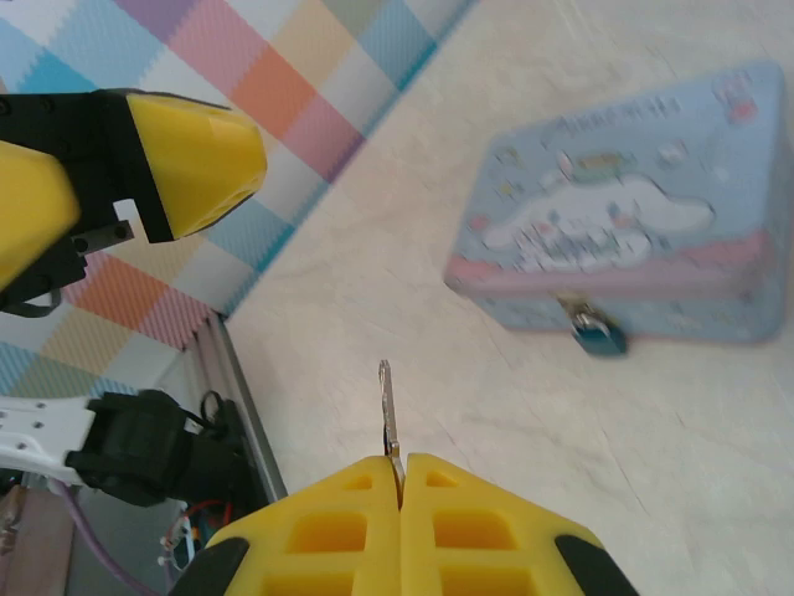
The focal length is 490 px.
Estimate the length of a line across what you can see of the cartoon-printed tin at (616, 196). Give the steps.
True size ≈ 14.0 cm
Edge pixels: (608, 105), (630, 335)
Size in the image = sqrt((630 - 608)^2 + (335 - 105)^2) = 231 px
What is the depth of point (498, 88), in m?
0.523
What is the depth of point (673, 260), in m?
0.226
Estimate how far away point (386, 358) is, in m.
0.439
